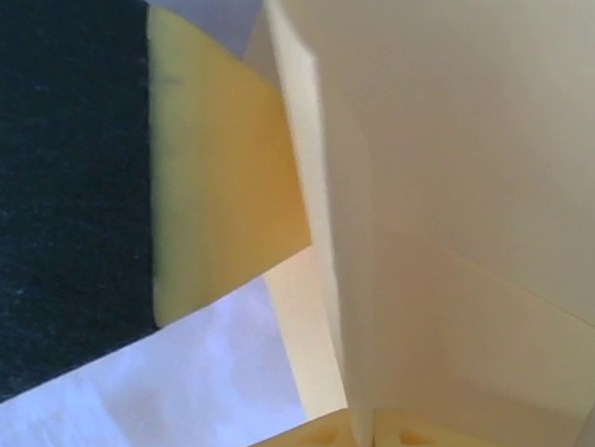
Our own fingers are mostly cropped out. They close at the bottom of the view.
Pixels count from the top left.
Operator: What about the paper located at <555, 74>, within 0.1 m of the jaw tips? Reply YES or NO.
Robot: YES
